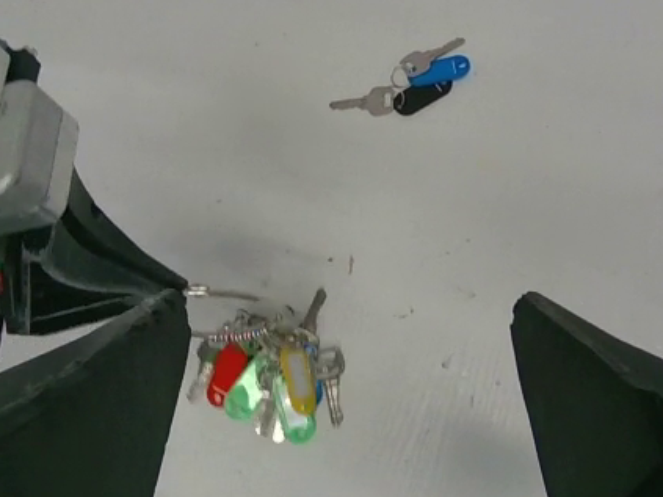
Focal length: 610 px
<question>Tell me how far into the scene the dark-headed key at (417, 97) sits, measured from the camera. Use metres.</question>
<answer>That's 0.46 metres.</answer>
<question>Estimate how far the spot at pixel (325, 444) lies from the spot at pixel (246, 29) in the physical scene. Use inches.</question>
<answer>Just about 14 inches.</answer>
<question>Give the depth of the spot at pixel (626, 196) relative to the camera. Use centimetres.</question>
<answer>Somewhere near 40 centimetres.</answer>
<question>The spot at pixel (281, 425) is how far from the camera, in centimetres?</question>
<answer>It's about 42 centimetres away.</answer>
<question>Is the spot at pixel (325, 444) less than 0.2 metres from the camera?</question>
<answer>No</answer>
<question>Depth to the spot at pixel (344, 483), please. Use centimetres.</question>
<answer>The depth is 40 centimetres.</answer>
